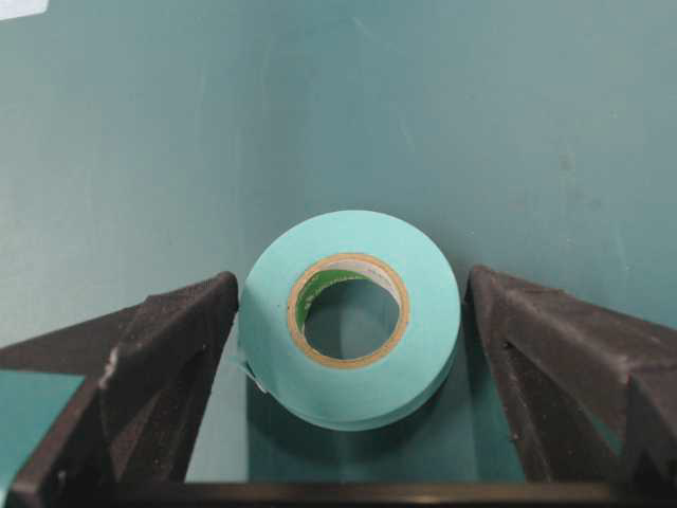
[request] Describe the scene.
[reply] A roll of light teal tape lies flat on a dark green-blue surface, with its cardboard core visible. Two dark gripper fingers reach in from the left and right, one on each side of the roll. A small white object is partly visible in the top left corner.
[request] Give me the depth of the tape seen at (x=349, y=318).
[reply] 17.6 centimeters.
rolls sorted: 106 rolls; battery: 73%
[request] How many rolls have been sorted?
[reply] 106 rolls have been sorted.
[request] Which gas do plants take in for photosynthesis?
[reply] Carbon dioxide.
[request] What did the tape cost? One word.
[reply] Unknown
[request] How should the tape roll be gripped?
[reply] Gently, by its outer sides.
